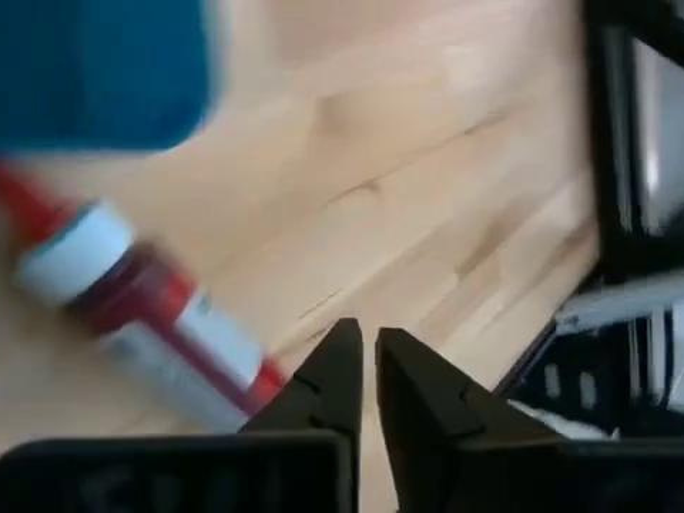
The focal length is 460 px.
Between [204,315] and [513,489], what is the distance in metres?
0.12

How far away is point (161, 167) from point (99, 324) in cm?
6.1

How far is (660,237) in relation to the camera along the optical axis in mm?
420

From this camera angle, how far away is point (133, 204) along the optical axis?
0.16m

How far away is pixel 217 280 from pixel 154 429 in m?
0.06

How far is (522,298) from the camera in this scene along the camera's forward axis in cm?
35.1

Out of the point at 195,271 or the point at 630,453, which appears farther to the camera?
the point at 195,271

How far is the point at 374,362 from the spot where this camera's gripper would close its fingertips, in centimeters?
13.5

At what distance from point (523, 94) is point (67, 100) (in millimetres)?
287

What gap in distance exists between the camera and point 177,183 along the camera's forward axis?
0.544ft

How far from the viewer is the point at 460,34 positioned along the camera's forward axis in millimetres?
268

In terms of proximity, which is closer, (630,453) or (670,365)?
(630,453)

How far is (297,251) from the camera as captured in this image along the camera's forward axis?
8.07 inches

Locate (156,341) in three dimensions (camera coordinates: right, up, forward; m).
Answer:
(-0.056, -0.025, 0.136)

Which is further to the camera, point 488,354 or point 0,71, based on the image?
point 488,354

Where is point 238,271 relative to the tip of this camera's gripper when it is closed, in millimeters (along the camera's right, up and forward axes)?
(-50, 14, 76)

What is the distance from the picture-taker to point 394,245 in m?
0.25

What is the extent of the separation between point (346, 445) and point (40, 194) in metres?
0.14

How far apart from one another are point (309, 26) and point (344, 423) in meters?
0.18

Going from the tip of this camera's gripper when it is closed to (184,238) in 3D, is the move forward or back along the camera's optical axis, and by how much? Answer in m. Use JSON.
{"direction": "forward", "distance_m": 0.060}

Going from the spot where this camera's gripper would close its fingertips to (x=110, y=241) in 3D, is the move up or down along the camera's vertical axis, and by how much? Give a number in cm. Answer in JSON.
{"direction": "up", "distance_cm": 2.4}

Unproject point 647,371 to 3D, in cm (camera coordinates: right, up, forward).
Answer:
(34.5, -13.0, 52.3)

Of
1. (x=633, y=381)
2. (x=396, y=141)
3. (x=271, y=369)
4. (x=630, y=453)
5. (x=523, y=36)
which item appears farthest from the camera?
(x=633, y=381)

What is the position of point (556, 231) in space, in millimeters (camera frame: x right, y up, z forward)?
(175, 20, 379)

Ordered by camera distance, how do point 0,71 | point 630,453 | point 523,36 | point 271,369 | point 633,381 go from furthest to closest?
point 633,381 → point 523,36 → point 271,369 → point 0,71 → point 630,453

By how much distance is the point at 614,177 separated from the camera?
413 mm

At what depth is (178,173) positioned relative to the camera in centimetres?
16.6
